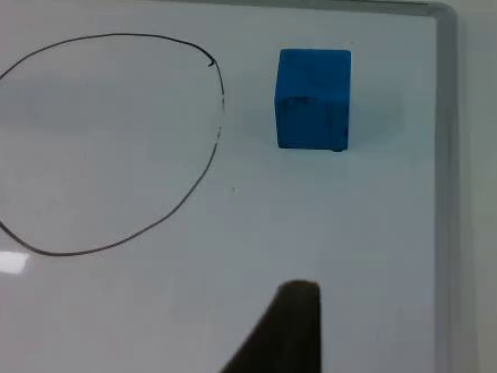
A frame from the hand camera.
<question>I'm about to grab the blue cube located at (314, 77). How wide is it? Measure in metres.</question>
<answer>0.048 m</answer>
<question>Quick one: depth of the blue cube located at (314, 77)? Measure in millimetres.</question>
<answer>460 mm</answer>
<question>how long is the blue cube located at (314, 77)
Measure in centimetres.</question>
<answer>6.8 cm</answer>
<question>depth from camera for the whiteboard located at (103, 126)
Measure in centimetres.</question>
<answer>50.1 cm</answer>
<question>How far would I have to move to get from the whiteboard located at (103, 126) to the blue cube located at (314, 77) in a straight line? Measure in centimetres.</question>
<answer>16.3 cm</answer>
